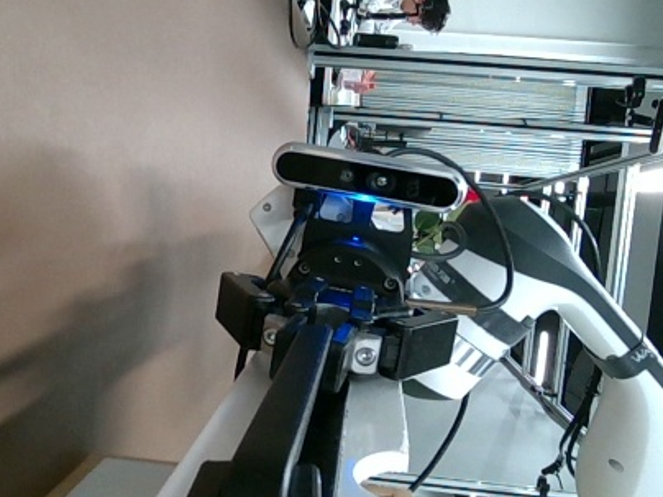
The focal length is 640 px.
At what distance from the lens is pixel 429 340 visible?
1.010 ft

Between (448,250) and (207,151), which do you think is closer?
(448,250)

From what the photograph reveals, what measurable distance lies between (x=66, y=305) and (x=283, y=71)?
2.588 feet

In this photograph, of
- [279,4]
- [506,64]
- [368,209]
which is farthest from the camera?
[506,64]

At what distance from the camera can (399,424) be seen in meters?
0.249

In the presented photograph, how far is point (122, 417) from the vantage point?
0.454 meters

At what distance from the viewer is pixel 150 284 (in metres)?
0.495

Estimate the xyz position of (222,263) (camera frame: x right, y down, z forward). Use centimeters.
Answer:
(-12.8, 1.7, 73.7)

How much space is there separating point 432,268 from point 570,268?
12.5 centimetres

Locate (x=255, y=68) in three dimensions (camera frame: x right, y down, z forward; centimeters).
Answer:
(-10.1, -23.7, 83.2)

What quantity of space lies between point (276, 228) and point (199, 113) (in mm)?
253

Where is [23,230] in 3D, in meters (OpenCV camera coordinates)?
(-0.152, -0.009, 0.305)

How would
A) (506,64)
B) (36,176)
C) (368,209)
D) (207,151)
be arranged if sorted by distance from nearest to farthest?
1. (36,176)
2. (368,209)
3. (207,151)
4. (506,64)

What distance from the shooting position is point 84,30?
1.157 ft

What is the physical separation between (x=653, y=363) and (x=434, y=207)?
1.225 ft

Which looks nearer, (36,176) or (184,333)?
(36,176)

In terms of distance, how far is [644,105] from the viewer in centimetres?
135.0

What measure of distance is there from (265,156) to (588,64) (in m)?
0.786

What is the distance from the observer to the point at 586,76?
1357mm

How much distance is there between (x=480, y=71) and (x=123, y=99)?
43.15 inches

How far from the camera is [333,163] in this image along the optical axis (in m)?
0.342

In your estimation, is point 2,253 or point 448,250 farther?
point 448,250

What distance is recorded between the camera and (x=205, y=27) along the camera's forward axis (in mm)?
591
